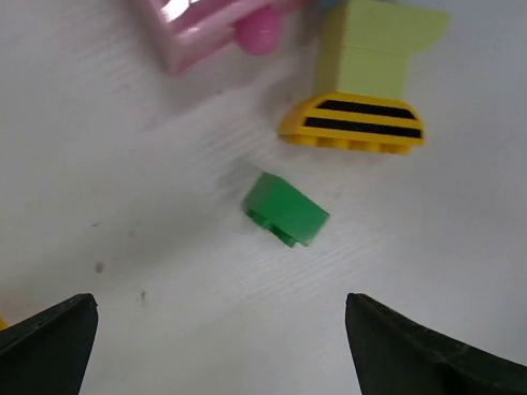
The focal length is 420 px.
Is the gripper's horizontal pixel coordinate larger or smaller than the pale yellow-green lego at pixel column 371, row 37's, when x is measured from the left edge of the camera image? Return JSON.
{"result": "smaller"}
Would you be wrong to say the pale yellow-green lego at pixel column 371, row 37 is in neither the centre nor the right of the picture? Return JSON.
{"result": "yes"}
